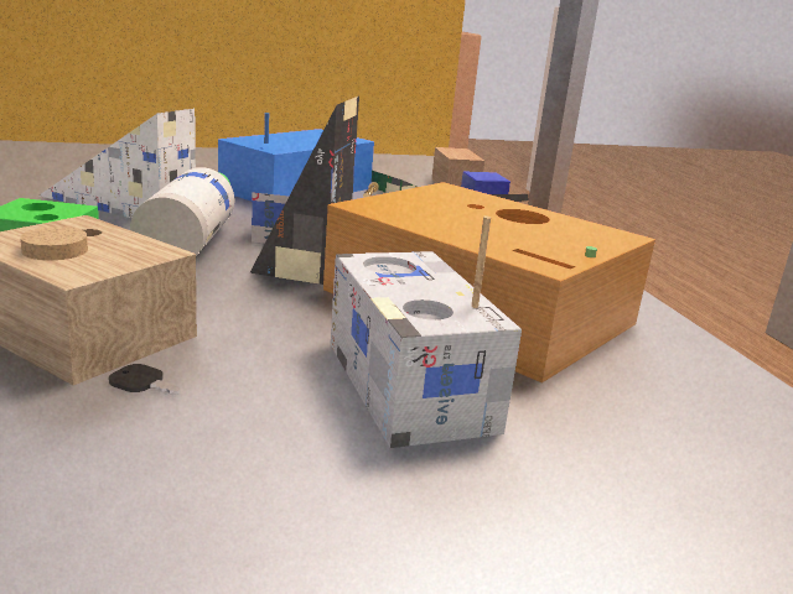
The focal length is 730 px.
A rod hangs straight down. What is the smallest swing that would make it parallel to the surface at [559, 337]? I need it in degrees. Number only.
0

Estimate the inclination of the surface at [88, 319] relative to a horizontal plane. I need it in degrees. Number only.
90

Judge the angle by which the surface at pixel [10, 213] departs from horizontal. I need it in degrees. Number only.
1

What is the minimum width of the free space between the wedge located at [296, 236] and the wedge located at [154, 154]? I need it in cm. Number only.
13.2

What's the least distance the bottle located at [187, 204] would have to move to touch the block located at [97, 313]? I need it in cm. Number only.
6.6

